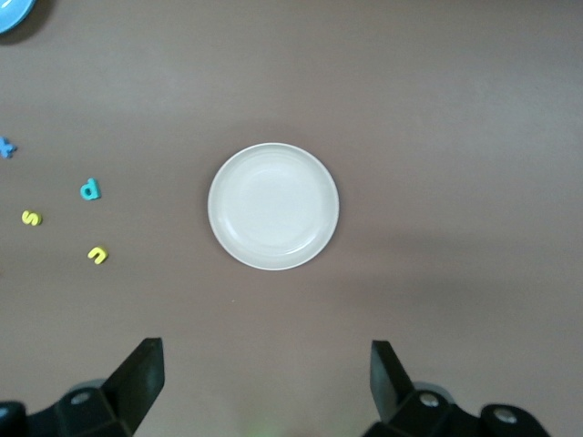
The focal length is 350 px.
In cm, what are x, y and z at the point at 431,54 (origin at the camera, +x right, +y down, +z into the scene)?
(20.4, -24.6, 51.8)

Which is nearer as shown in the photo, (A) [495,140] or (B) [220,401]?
(A) [495,140]

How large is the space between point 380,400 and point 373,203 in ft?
1.490

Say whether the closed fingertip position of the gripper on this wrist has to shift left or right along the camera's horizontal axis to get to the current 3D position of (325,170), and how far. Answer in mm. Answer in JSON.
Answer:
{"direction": "right", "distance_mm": 59}

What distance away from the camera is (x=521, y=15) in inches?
20.03

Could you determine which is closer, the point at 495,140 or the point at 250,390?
the point at 495,140

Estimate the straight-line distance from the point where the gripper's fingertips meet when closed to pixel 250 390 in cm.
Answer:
53.5

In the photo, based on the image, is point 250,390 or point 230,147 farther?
point 250,390

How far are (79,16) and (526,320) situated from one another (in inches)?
33.86

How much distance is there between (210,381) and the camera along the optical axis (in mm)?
629

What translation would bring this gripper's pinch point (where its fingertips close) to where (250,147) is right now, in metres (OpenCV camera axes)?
(-0.052, -0.166, 0.357)

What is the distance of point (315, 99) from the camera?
1.739ft

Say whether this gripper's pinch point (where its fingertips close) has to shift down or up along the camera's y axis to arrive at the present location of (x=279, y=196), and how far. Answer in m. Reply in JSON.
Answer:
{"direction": "up", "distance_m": 0.097}

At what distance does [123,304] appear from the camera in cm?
59.7

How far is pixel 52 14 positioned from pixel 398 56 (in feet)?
1.658

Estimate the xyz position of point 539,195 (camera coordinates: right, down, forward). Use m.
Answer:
(0.397, -0.040, 0.563)

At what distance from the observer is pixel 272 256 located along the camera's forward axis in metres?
0.569

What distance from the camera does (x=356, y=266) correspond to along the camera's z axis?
0.585m

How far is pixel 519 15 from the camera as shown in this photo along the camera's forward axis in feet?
1.668

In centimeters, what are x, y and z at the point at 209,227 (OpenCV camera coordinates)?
(-13.5, 1.2, 57.0)

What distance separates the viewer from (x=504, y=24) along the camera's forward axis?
510mm

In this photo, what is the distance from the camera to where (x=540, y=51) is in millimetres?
519

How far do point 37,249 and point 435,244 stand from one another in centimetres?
65.5

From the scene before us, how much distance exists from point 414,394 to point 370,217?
18.54 inches

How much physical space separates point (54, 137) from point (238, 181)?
29.2 cm
